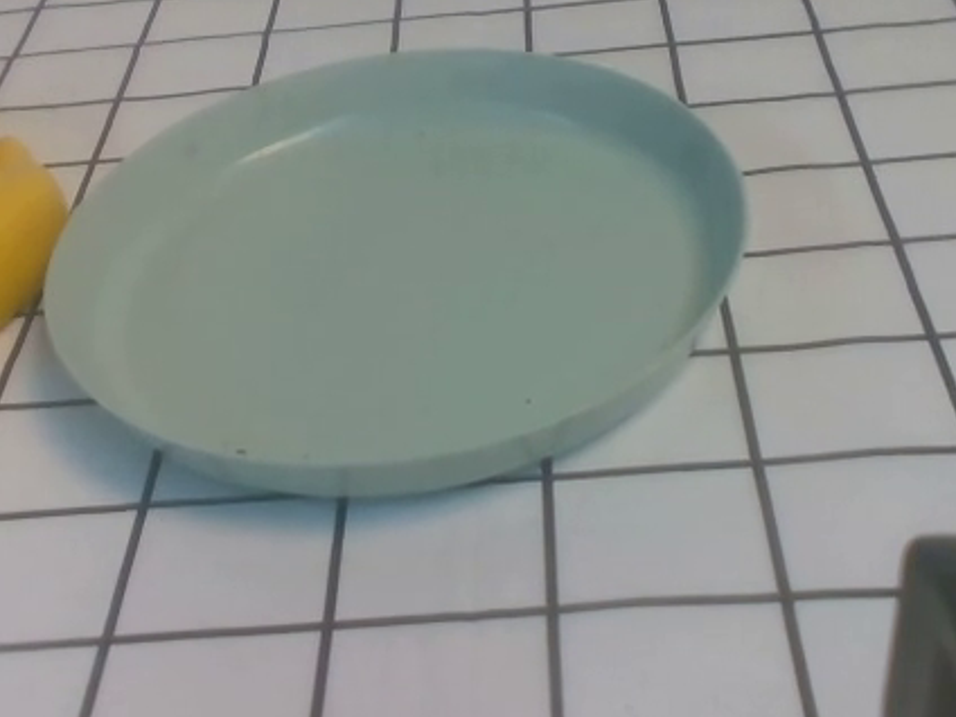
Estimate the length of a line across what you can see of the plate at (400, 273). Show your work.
Physical span ≈ 18.6 cm
Edge pixels: (50, 273), (729, 273)
Span in pixels = 729 − 50 = 679 px
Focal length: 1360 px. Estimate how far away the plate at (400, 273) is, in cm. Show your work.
Distance = focal length × physical span / span in pixels = 1360 × 18.6 / 679 = 37.3 cm
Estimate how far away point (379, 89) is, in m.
0.45
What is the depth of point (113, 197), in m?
0.41
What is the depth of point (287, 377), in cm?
35.8
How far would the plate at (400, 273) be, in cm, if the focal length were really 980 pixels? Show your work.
Distance = focal length × physical span / span in pixels = 980 × 18.6 / 679 = 26.8 cm
